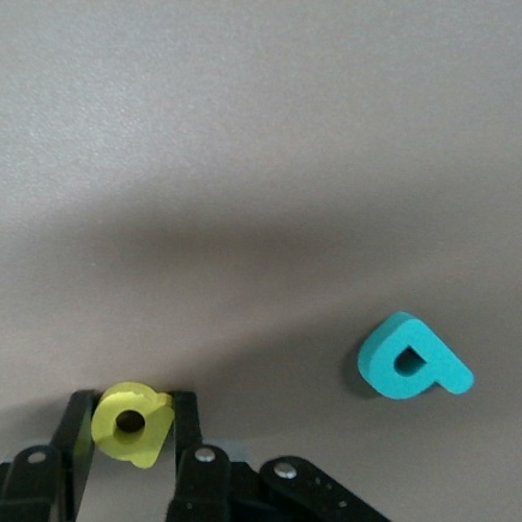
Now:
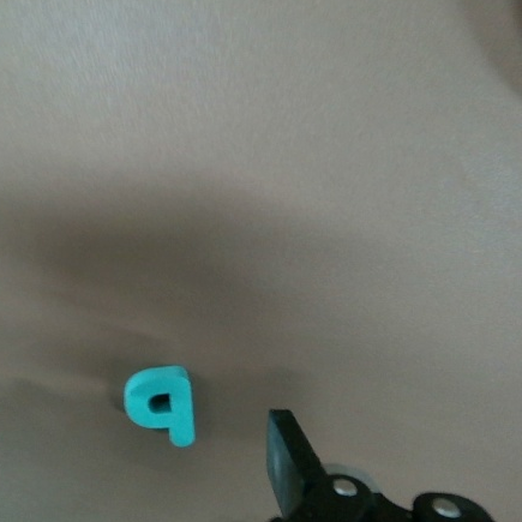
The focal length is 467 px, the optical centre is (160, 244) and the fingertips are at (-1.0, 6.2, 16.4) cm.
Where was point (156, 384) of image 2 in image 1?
[390, 343]
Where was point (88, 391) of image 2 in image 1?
[319, 394]
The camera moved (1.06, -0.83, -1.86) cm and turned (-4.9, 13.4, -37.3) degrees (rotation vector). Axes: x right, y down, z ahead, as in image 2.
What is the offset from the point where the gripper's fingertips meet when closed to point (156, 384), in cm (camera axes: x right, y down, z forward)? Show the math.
In image 1: (390, 343)
Lens distortion: small
With the camera's turn undone = (390, 343) rotated by (4.9, -13.4, 37.3) degrees = (186, 375)
Shift in x = 186 − 156 = 30 px
Pixels from centre = 186 − 160 = 26 px
Depth = (focal length × move right − pixels from centre × move ahead) / shift = (467 × 1.06 − 26 × (-1.86)) / 30 = (495.02 − (-48.36)) / 30 = 543.38 / 30 = 18.1 cm
Right of the camera = (x − centre x) × depth / focal length = (156 − 160) × 18.1 / 467 = -0.2 cm
Down from the camera = (y − centre y) × depth / focal length = (384 − 244) × 18.1 / 467 = 5.4 cm
Offset = (right, down, depth) − fingertips = (-0.2, 5.4, 18.1) − (-1.0, 6.2, 16.4) = (0.8, -0.8, 1.7) cm
Between the fingers? no
